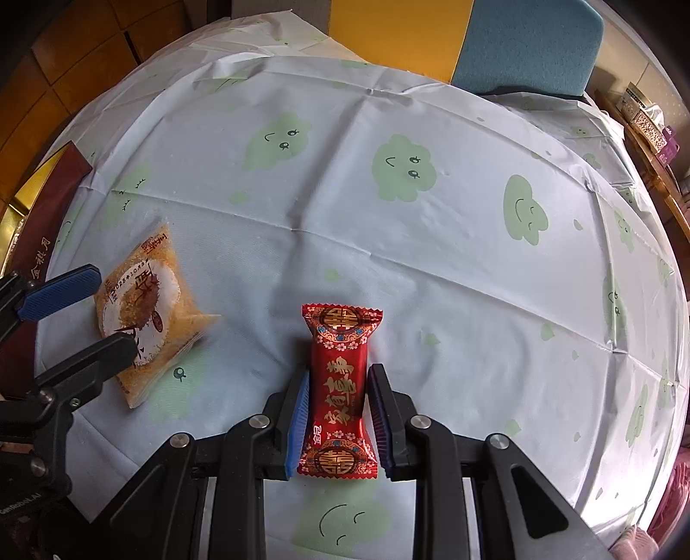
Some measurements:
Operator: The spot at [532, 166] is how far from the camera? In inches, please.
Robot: 7 inches.
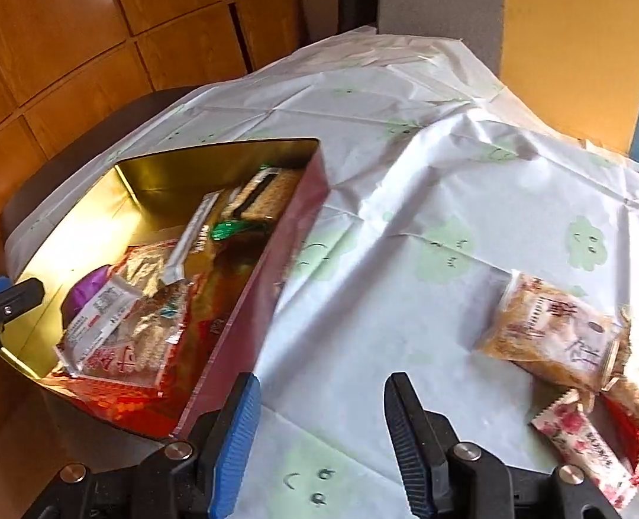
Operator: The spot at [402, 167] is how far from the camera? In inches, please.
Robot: 13 inches.
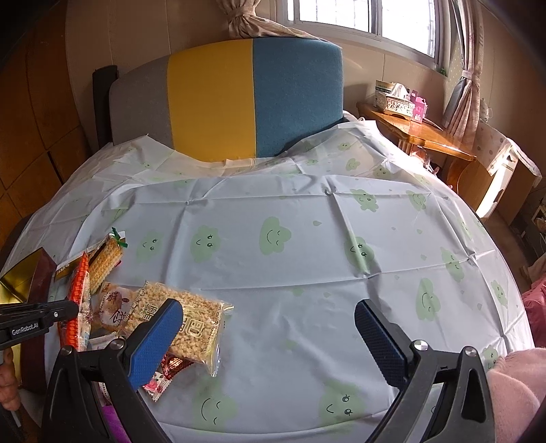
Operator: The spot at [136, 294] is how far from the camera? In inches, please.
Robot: 8 inches.
